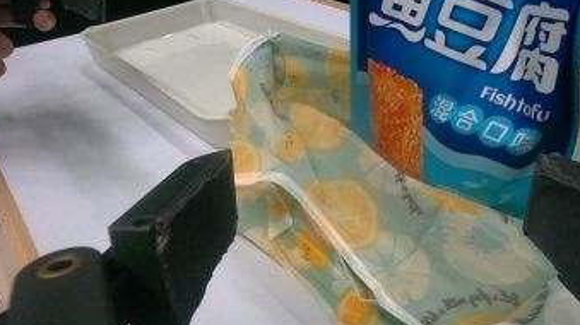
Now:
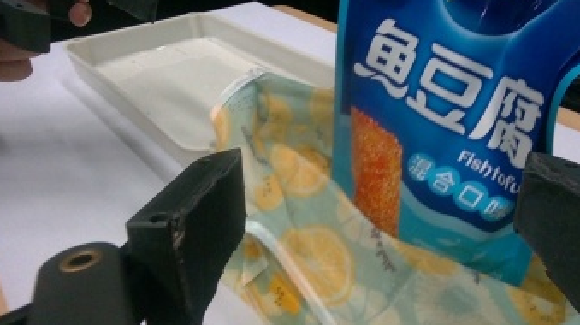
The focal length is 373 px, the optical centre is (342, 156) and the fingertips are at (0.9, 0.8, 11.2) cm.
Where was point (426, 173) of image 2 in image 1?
[449, 114]
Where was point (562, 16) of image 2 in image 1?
out of view
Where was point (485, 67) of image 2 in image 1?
out of view
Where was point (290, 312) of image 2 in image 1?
[317, 265]
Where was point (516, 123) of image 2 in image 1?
[540, 48]
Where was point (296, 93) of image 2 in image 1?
[312, 54]
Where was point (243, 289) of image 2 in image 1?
[270, 244]
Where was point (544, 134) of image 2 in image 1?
[571, 51]
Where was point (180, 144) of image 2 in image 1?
[199, 115]
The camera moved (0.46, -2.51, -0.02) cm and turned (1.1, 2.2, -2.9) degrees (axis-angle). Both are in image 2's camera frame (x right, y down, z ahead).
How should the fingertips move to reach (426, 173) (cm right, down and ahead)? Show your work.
In image 1: (449, 114)
Lens distortion: small
Corrected for the turn = (449, 114) rotated by (-1.1, -2.2, 2.9) degrees = (435, 127)
Parallax in y = 127 - 173 = -46 px
Pixels from centre = 127 - 156 = -29 px
Depth = (focal length * move down - pixels from centre * move ahead) / parallax = (373 * (-2.51) - (-29) * (-0.02)) / (-46) = (-936.23 - 0.58) / (-46) = -936.81 / (-46) = 20.4 cm
Right of the camera = (x - centre x) * depth / focal length = (426 - 342) * 20.4 / 373 = 4.6 cm
Down from the camera = (y - centre y) * depth / focal length = (173 - 156) * 20.4 / 373 = 0.9 cm
Offset = (right, down, depth) - fingertips = (4.6, 0.9, 20.4) - (0.9, 0.8, 11.2) = (3.7, 0.1, 9.2) cm
Between the fingers? no
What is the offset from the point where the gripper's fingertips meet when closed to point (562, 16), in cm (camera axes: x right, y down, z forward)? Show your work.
In image 1: out of view, so can't triangulate
Depth: about 15.2 cm
Right of the camera: about 9.1 cm
Down from the camera: about -5.8 cm
Offset = (right, down, depth) - fingertips = (9.1, -5.8, 15.2) - (0.9, 0.8, 11.2) = (8.2, -6.6, 4.0) cm
Between the fingers? no
